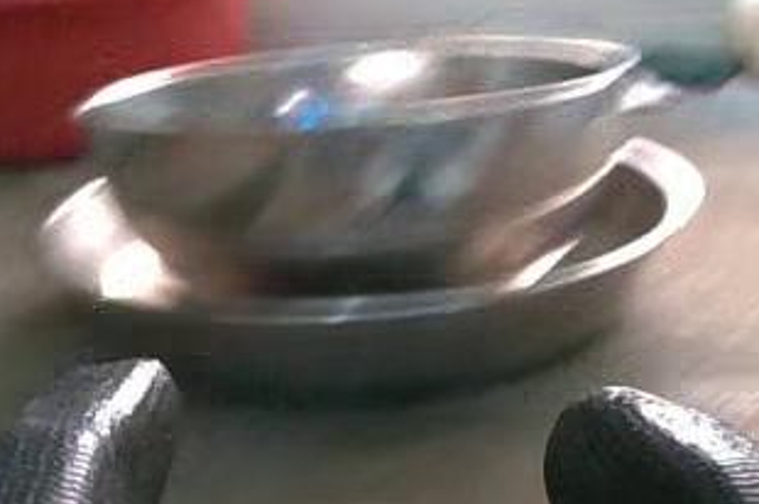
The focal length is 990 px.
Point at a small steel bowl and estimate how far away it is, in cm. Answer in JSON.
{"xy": [363, 167], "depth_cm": 21.5}
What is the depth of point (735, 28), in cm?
59.2
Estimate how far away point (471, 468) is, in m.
0.210
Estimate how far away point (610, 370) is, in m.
0.245
